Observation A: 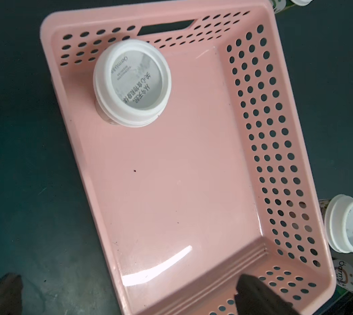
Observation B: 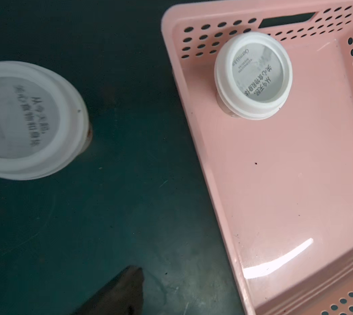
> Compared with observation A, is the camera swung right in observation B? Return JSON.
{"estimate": "no"}
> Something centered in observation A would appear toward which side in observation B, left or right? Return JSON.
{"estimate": "right"}
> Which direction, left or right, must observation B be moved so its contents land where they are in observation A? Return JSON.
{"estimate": "left"}
